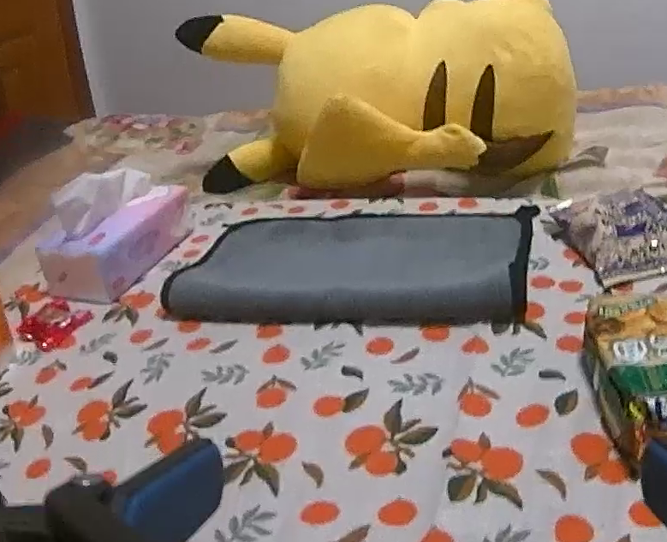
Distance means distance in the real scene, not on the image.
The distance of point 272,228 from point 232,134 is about 493 millimeters.
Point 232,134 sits 1090 millimeters from the camera.
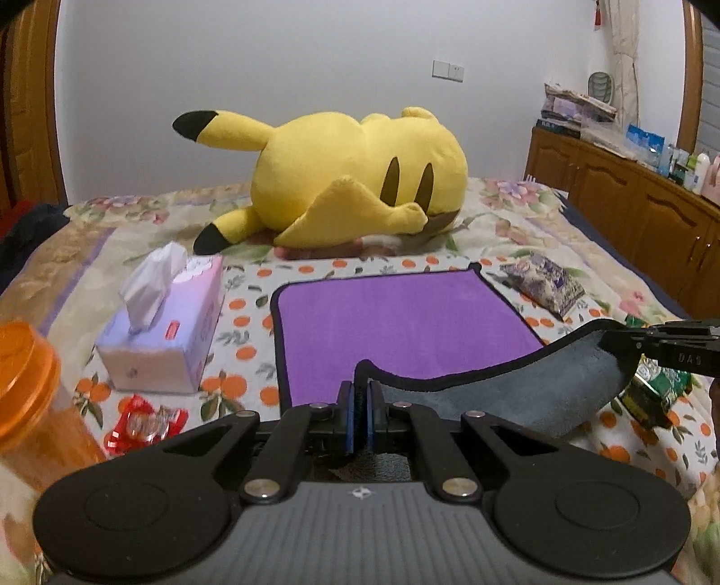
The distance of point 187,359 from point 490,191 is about 925 millimeters.
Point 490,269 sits 501 millimeters from the camera.
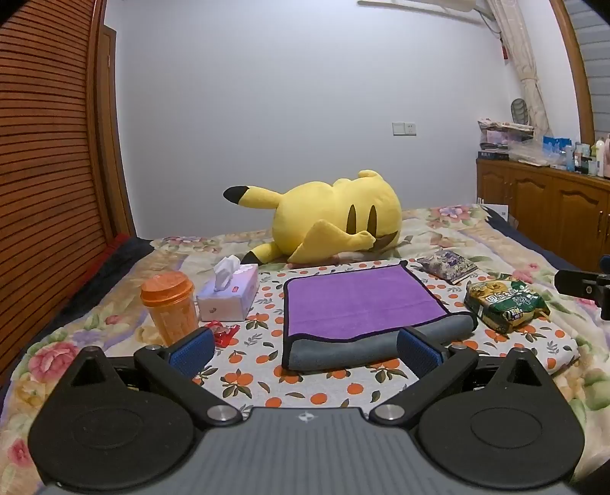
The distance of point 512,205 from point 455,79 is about 1006 millimeters.
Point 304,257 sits 765 millimeters from the camera.
